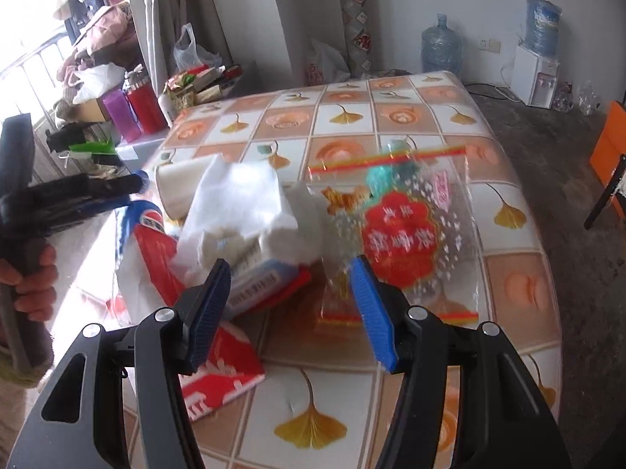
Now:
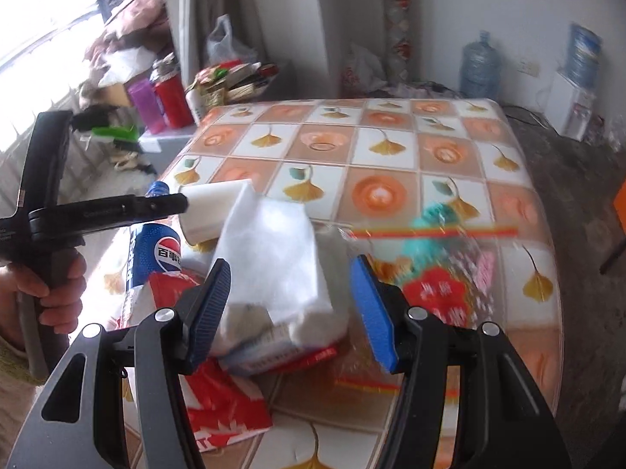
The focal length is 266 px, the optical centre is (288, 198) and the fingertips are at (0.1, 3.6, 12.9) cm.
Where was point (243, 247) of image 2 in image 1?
[215, 195]
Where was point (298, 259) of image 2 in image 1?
[264, 192]
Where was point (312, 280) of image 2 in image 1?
[278, 204]
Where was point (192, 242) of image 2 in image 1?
[173, 217]
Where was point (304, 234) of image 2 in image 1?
[269, 176]
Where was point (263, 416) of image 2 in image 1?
[253, 363]
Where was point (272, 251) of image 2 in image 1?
[241, 193]
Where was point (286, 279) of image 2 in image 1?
[254, 208]
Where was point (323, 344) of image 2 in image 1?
[295, 265]
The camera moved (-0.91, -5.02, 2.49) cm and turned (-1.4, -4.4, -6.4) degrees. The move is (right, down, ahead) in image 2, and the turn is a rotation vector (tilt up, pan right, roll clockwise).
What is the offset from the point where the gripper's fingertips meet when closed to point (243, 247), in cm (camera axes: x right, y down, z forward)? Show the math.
In image 1: (215, 195)
Lens distortion: small
Corrected for the turn = (215, 195) rotated by (1.4, 4.4, 6.4) degrees = (238, 182)
Parallax in y = 182 - 247 = -65 px
Pixels from centre = 182 - 198 = -16 px
Depth = (focal length * move down - pixels from centre * move ahead) / parallax = (266 * (-5.02) - (-16) * 2.49) / (-65) = (-1335.32 - (-39.84)) / (-65) = -1295.48 / (-65) = 19.9 cm
Right of the camera: about -3.5 cm
Down from the camera: about 3.8 cm
Offset = (right, down, depth) - fingertips = (-3.5, 3.8, 19.9) - (0.1, 3.6, 12.9) = (-3.6, 0.2, 7.0) cm
Between the fingers? no
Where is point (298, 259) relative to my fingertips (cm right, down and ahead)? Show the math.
In image 1: (264, 192)
Lens distortion: small
Corrected for the turn = (264, 192) rotated by (1.4, 4.4, 6.4) degrees = (286, 184)
Parallax in y = 184 - 259 = -75 px
Pixels from centre = 184 - 198 = -14 px
Depth = (focal length * move down - pixels from centre * move ahead) / parallax = (266 * (-5.02) - (-14) * 2.49) / (-75) = (-1335.32 - (-34.86)) / (-75) = -1300.46 / (-75) = 17.3 cm
Right of the camera = (x - centre x) * depth / focal length = (298 - 288) * 17.3 / 266 = 0.7 cm
Down from the camera = (y - centre y) * depth / focal length = (259 - 198) * 17.3 / 266 = 4.0 cm
Offset = (right, down, depth) - fingertips = (0.7, 4.0, 17.3) - (0.1, 3.6, 12.9) = (0.6, 0.4, 4.4) cm
Between the fingers? no
